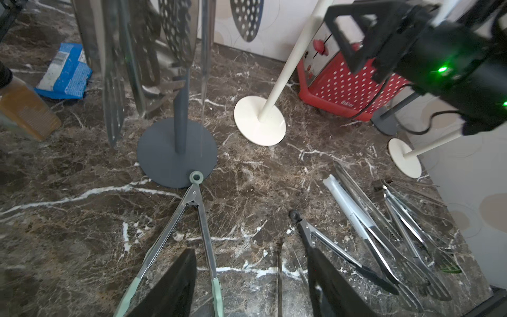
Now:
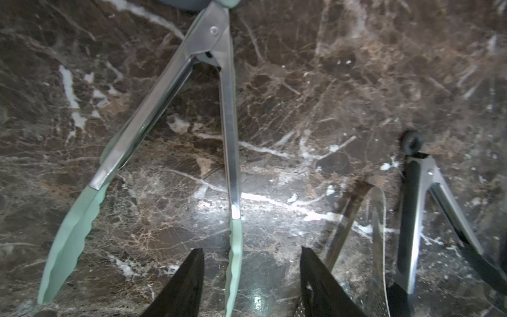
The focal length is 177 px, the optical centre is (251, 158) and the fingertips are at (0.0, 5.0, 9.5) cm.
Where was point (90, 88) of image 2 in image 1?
[136, 229]
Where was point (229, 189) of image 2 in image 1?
[209, 267]
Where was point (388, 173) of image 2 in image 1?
[291, 234]
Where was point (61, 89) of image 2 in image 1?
[121, 233]
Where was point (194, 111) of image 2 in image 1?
[186, 227]
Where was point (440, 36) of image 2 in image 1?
[284, 172]
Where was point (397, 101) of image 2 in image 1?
[279, 199]
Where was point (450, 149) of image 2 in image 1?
[316, 214]
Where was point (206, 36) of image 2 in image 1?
[191, 195]
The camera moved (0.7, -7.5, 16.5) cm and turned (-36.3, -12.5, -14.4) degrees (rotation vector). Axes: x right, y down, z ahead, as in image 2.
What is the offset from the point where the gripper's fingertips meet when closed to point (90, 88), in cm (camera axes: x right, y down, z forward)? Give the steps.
In image 1: (136, 229)
Lens distortion: small
With the camera's turn undone = (136, 229) rotated by (36.3, 12.5, 14.4) degrees = (186, 88)
Shift in x = 186 - 90 = 96 px
Pixels from centre = 186 - 251 = -65 px
Depth = (focal length * move right - pixels from centre * move ahead) / shift = (177 * 0.7 - (-65) * 16.5) / 96 = (123.9 - (-1072.5)) / 96 = 1196.4 / 96 = 12.5 cm
Right of the camera: about -11.4 cm
Down from the camera: about -4.6 cm
From the fingertips = (right, down, depth) - fingertips = (-11.4, -4.6, 12.5) - (0.0, 5.0, 9.5) = (-11.4, -9.6, 3.0) cm
Between the fingers? no
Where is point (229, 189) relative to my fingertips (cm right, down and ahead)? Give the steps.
In image 1: (209, 267)
Lens distortion: small, but non-square pixels can throw off triangulation
Depth: about 13.6 cm
Right of the camera: about -1.7 cm
Down from the camera: about 2.2 cm
From the fingertips = (right, down, depth) - fingertips = (-1.7, 2.2, 13.6) - (0.0, 5.0, 9.5) = (-1.7, -2.8, 4.1) cm
Between the fingers? no
